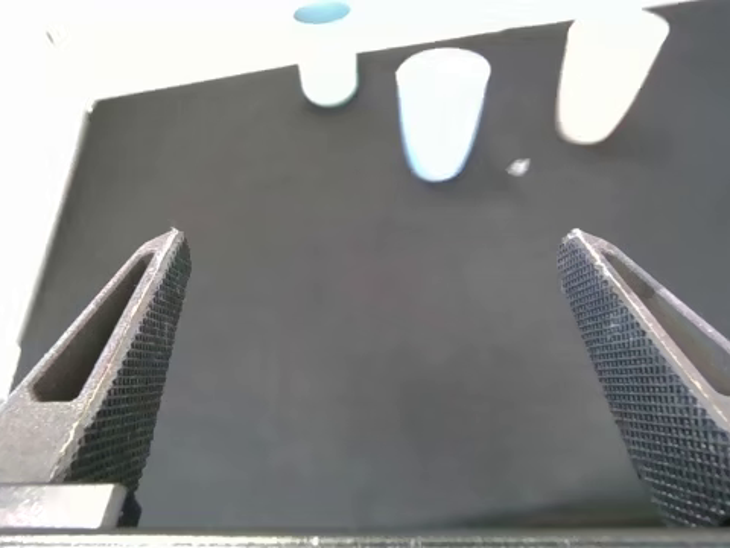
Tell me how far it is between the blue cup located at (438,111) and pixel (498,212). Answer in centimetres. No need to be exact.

Pixel (498,212) lies at a distance from the blue cup located at (438,111) of about 11 centimetres.

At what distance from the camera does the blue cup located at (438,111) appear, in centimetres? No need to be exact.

Along the camera's viewing axis, the blue cup located at (438,111) is 43 centimetres out.

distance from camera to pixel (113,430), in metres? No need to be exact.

Seen from the camera, pixel (113,430) lies at a depth of 0.08 metres.

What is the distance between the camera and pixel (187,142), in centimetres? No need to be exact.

Pixel (187,142) lies at roughly 57 centimetres from the camera.

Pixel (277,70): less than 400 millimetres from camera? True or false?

False

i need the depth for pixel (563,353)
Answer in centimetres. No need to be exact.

Pixel (563,353) has a depth from the camera of 37 centimetres.

